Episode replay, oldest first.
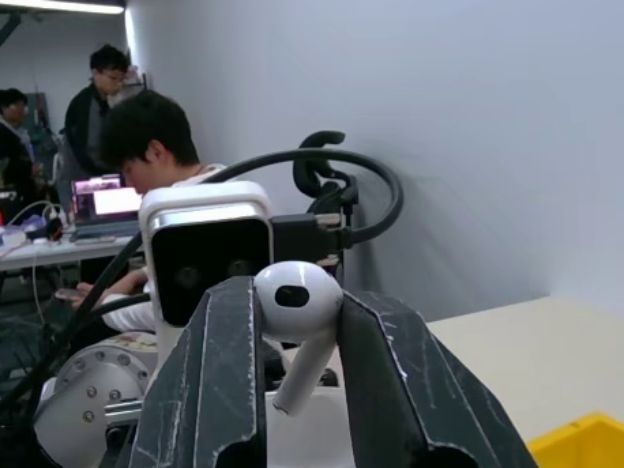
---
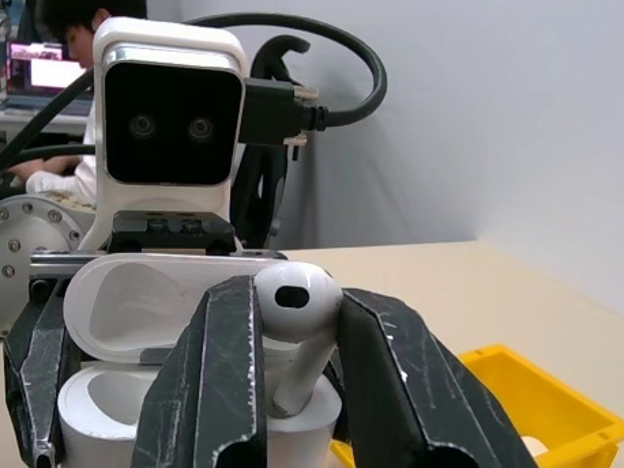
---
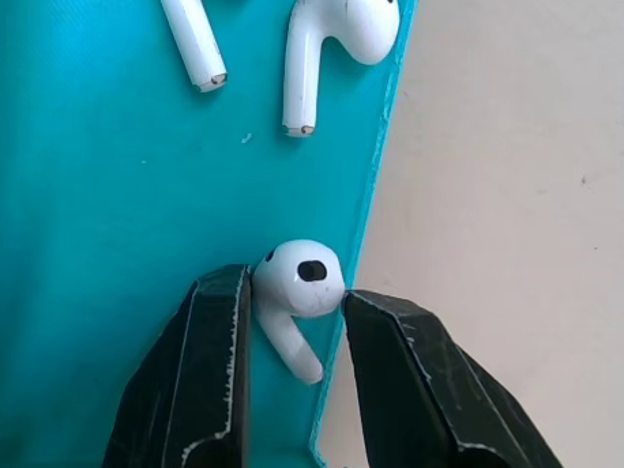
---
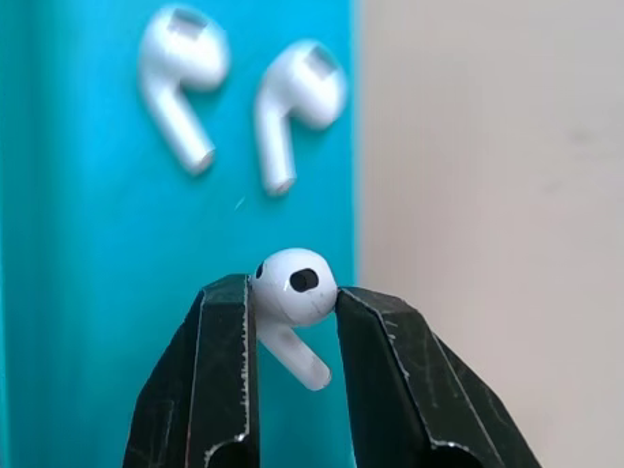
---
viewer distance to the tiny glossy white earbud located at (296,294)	10 cm
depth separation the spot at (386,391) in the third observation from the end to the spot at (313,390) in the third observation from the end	5 cm
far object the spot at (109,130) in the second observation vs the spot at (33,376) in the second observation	the spot at (109,130) in the second observation
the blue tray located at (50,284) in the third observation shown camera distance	9 cm
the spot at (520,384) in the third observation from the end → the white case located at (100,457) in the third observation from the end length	41 cm
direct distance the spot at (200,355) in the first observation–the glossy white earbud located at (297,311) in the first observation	3 cm
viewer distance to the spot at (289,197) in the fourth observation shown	14 cm
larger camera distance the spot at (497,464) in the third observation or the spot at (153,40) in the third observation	the spot at (153,40) in the third observation
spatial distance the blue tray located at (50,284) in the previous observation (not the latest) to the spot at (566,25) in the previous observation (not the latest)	13 cm
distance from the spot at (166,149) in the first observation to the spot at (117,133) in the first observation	11 cm
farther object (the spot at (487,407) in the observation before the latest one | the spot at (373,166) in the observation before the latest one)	the spot at (373,166) in the observation before the latest one
